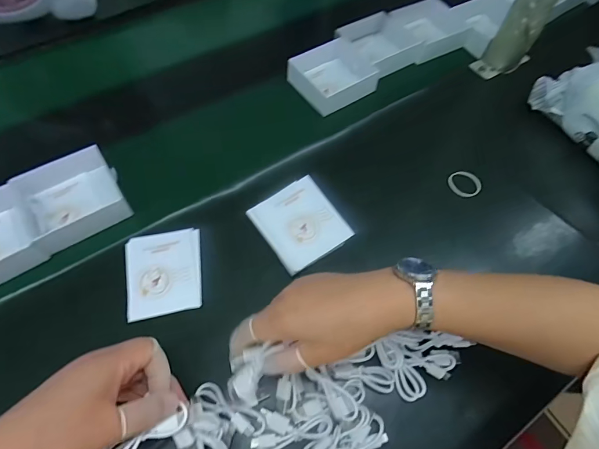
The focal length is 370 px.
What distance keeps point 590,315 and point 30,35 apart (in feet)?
2.867

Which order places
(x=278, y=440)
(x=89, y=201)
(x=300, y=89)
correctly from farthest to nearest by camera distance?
(x=300, y=89) > (x=89, y=201) > (x=278, y=440)

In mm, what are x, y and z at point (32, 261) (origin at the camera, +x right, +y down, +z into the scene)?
(-301, 42, 415)

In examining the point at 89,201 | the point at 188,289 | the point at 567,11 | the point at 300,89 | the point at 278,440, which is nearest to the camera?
the point at 278,440

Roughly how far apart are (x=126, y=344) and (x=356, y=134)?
373 mm

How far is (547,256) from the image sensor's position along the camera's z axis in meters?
0.471

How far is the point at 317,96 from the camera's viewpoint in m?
0.531

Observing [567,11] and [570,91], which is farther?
[567,11]

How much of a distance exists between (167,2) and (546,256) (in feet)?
2.518

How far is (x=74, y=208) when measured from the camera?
17.67 inches

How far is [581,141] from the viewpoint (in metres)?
0.489

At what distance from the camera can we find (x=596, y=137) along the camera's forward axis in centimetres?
47.2

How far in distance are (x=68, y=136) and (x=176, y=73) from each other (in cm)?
27.1

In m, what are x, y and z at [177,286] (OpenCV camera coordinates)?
(-0.132, 0.067, 0.397)

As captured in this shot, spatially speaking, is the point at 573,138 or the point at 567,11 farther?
the point at 567,11

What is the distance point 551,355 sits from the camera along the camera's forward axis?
0.964ft

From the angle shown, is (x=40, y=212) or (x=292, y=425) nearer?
(x=292, y=425)

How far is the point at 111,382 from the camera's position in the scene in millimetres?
252

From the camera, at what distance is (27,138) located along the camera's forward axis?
2.415 ft

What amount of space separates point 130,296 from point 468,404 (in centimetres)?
35.4

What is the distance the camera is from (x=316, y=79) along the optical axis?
0.561 metres

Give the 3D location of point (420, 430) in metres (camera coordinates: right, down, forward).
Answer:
(0.117, 0.199, 0.356)

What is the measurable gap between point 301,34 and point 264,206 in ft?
2.055
